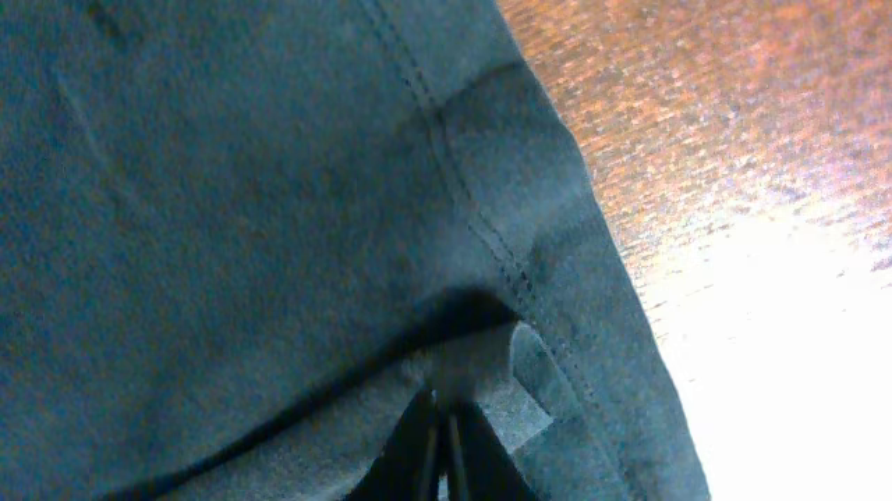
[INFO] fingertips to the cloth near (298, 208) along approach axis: 3.0 cm
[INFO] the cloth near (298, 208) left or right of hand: left
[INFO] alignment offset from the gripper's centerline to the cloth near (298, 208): left 3.4 cm / up 3.5 cm
